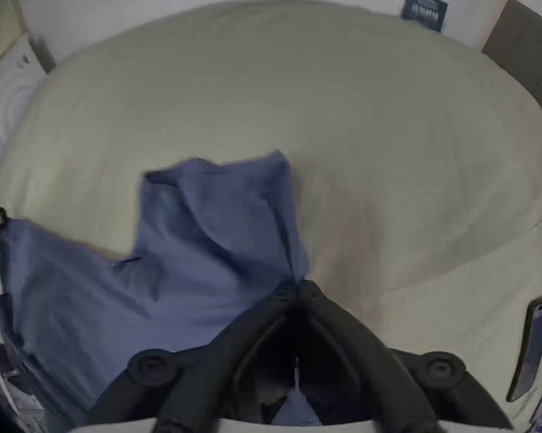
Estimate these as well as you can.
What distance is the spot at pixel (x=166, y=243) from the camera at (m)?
0.171 m
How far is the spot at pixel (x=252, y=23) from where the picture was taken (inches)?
12.7 in
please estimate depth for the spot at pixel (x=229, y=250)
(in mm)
162 mm
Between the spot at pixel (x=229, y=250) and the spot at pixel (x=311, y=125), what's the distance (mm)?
149 mm
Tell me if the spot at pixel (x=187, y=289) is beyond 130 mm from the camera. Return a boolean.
true
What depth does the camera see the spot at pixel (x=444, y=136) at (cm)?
18.6 cm
